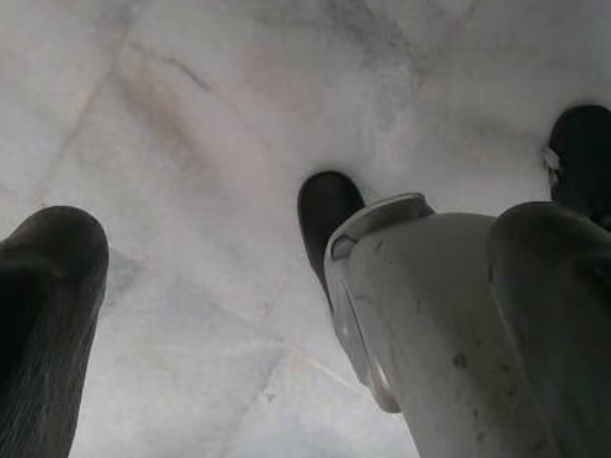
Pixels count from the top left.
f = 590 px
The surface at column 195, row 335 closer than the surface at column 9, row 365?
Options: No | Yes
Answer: No
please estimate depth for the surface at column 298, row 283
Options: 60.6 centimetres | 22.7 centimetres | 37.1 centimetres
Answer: 60.6 centimetres
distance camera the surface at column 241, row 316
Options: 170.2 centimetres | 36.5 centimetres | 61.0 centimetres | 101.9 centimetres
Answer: 61.0 centimetres
